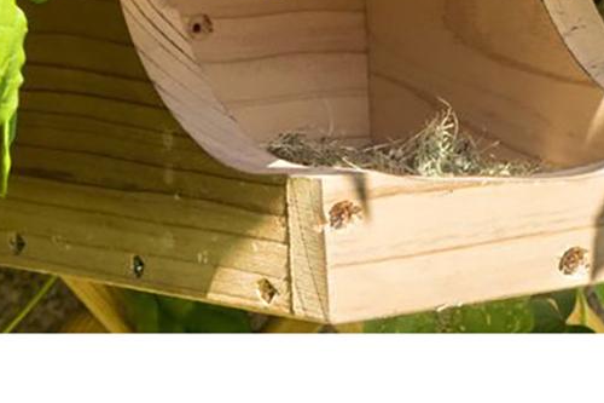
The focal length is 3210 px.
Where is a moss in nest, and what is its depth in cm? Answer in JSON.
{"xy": [404, 153], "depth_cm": 93.1}
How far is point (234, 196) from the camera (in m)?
0.836
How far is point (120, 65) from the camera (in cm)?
87.3
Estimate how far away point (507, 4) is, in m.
0.959
